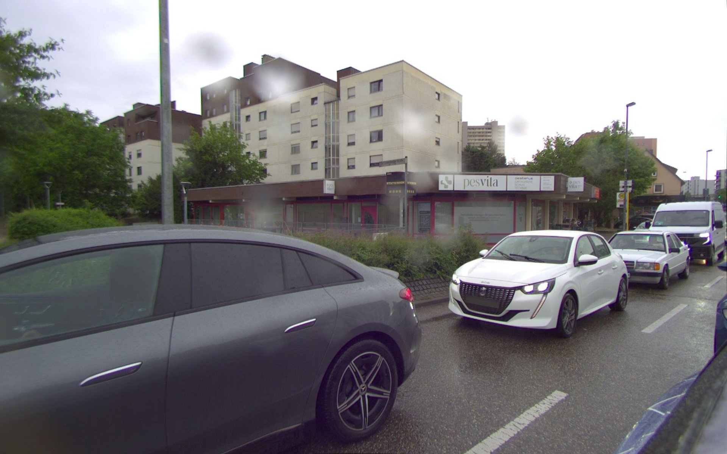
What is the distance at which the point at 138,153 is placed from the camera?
61.9 m

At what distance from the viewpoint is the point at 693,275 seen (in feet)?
35.6

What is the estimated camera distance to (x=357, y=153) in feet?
145

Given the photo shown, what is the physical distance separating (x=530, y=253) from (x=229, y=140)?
38490 millimetres

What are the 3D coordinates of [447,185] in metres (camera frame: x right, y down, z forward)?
(4.76, -1.94, 20.19)

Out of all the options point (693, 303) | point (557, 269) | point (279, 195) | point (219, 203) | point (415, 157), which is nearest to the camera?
point (557, 269)

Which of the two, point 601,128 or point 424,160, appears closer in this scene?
point 424,160

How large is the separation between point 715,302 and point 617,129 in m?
40.7

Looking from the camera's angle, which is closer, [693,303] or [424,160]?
[693,303]

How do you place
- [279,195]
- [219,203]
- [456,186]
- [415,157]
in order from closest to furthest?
[456,186] → [279,195] → [219,203] → [415,157]

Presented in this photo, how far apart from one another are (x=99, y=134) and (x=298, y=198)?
23323 mm

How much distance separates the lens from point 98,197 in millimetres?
38604

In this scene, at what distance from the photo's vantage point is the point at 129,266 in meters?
2.15

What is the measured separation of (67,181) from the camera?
119 feet

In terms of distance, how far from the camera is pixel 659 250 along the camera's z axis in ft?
31.4

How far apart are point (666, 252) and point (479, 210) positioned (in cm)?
1243

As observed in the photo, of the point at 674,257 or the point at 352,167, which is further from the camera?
the point at 352,167

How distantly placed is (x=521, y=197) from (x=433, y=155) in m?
24.0

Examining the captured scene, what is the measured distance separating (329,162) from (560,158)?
89.1 feet

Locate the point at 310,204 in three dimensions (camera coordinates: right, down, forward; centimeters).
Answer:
(-360, -127, 2797)

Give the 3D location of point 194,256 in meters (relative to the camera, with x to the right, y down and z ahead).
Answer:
(-0.93, 0.19, 2.12)

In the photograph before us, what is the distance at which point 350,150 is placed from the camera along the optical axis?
148 feet

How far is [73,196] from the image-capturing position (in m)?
36.8
